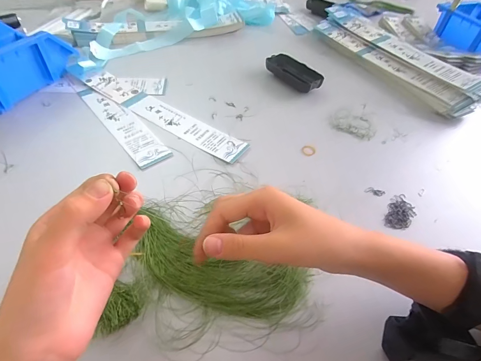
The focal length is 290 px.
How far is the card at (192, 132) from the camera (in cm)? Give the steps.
Opposite edges: (128, 99), (241, 155)
Actual span ≈ 18.9 cm
Span in pixels = √((241 - 128)² + (155 - 99)²) = 126 px
Depth = focal length · actual span / span in pixels = 290 · 18.9 / 126 = 43.5 cm
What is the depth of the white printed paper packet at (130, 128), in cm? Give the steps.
Opposite edges: (86, 89), (158, 162)
Actual span ≈ 15.2 cm
Span in pixels = √((158 - 86)² + (162 - 89)²) = 103 px
Depth = focal length · actual span / span in pixels = 290 · 15.2 / 103 = 42.8 cm
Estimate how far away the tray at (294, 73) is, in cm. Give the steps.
Opposite edges: (268, 57), (318, 88)
Actual span ≈ 10.8 cm
Span in pixels = √((318 - 268)² + (88 - 57)²) = 59 px
Depth = focal length · actual span / span in pixels = 290 · 10.8 / 59 = 53.1 cm
